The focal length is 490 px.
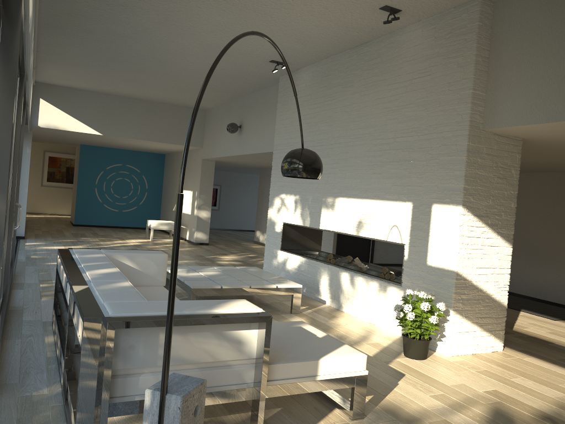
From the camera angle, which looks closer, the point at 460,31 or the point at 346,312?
the point at 460,31

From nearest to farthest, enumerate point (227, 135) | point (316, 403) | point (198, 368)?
point (198, 368)
point (316, 403)
point (227, 135)

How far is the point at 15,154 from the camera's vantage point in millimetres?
4243

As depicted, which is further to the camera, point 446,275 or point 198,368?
point 446,275

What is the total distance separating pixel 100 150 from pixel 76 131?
3545mm

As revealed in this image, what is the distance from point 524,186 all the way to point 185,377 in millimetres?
7161

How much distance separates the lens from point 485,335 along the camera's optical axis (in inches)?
172

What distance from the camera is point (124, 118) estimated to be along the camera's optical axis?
10.2 metres

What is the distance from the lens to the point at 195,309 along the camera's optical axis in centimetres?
234

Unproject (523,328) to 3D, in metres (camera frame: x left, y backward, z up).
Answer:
(-2.69, -5.47, -1.38)

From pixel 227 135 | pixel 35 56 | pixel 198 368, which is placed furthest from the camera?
pixel 227 135

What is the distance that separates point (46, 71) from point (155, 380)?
7764 millimetres

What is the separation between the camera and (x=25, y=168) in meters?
9.45

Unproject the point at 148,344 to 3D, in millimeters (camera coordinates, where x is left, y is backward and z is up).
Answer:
(606, -2216, -627)

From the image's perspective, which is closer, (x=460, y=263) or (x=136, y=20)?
(x=460, y=263)

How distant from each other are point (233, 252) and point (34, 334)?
662 cm

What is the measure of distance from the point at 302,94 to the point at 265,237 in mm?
6023

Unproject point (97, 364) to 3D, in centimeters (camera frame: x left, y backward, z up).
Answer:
(80, -212, -69)

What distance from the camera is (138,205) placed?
13830 mm

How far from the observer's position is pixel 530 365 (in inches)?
162

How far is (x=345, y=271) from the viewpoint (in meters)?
5.55

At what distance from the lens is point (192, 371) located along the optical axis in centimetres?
233

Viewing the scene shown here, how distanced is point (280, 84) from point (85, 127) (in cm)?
470
